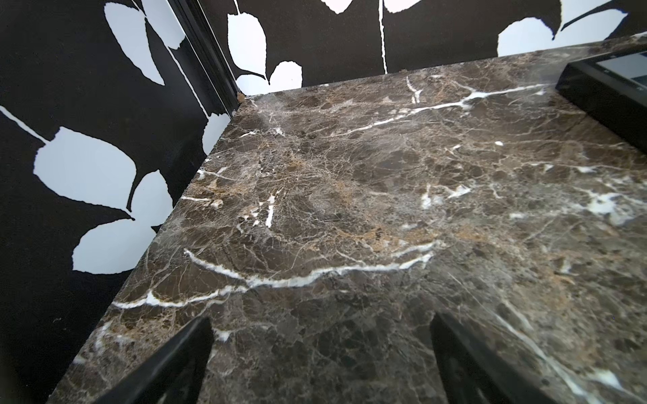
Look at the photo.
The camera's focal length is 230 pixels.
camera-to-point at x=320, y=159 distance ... 0.271 m.
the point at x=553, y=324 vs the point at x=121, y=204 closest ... The point at x=553, y=324.
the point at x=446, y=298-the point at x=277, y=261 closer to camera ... The point at x=446, y=298.
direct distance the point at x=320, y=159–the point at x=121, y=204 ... 0.247 m.
